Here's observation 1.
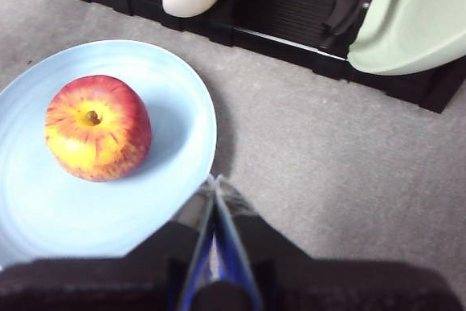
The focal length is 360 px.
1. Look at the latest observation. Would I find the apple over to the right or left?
left
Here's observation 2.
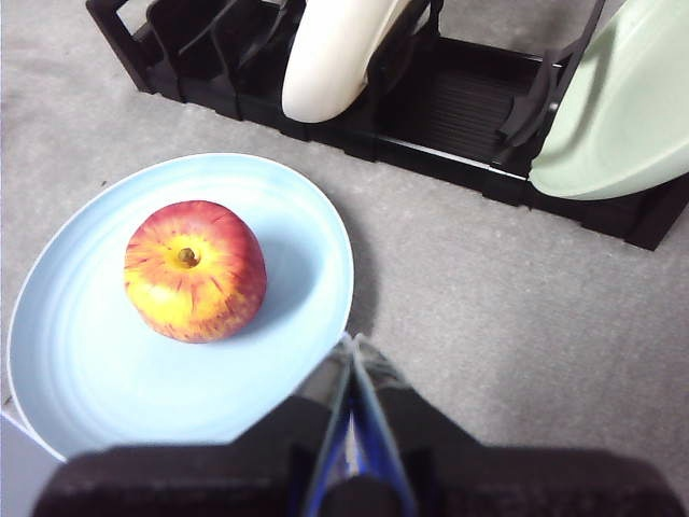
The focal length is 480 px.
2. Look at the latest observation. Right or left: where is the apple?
left
